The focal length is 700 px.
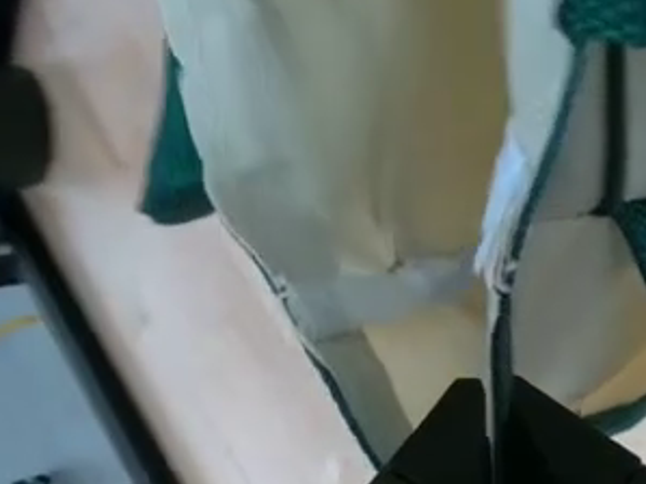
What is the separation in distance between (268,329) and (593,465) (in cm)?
29.3

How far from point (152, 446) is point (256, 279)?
0.17 metres

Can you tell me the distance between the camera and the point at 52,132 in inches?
19.49

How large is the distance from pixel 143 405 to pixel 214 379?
0.297 ft

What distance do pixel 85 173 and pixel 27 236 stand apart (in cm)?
9.3

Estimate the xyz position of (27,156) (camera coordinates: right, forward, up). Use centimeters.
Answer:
(-19.1, 48.9, 5.5)

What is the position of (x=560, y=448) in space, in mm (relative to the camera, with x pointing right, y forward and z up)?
(27, 75, -23)

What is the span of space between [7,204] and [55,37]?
5.24 inches

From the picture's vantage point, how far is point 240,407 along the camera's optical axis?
0.38m

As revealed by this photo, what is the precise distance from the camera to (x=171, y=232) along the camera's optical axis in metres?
0.41

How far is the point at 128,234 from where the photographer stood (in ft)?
1.46

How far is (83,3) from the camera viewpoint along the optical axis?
1.443 feet

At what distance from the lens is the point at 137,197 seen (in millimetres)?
430

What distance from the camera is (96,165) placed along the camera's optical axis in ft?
1.51

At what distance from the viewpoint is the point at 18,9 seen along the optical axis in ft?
1.65

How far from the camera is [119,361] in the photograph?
18.83 inches

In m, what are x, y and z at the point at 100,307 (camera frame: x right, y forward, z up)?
(-0.146, 0.487, -0.045)

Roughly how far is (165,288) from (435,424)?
0.35 metres
